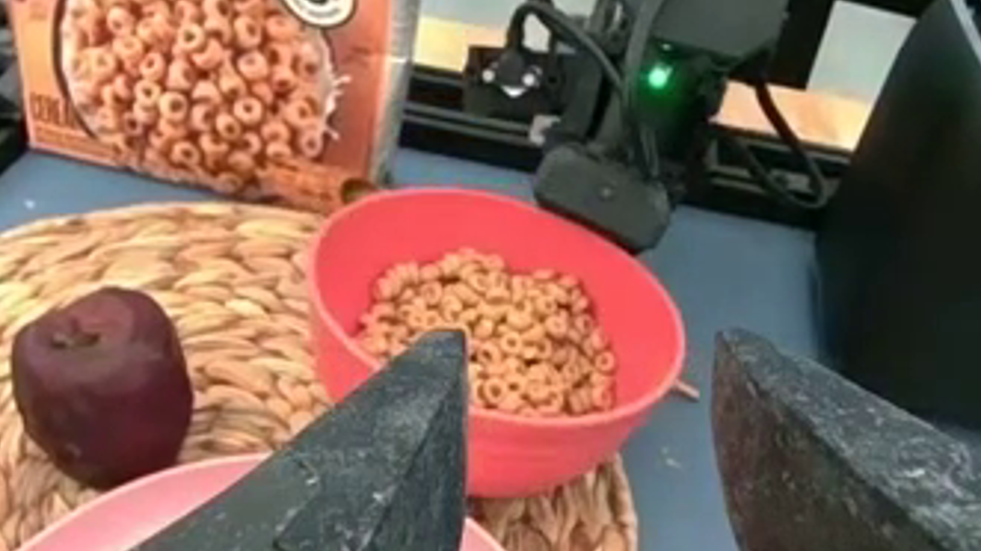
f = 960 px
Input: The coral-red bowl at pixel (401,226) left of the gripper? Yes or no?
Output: Yes
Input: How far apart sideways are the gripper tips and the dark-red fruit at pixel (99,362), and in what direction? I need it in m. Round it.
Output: Left by 0.15 m
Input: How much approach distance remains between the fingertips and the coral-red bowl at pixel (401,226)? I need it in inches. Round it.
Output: 12 in
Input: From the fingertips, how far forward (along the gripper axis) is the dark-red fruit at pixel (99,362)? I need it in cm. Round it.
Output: 19 cm
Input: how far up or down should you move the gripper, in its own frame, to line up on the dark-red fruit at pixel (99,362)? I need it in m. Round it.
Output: Down by 0.11 m
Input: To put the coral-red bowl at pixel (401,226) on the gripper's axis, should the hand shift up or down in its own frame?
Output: Down
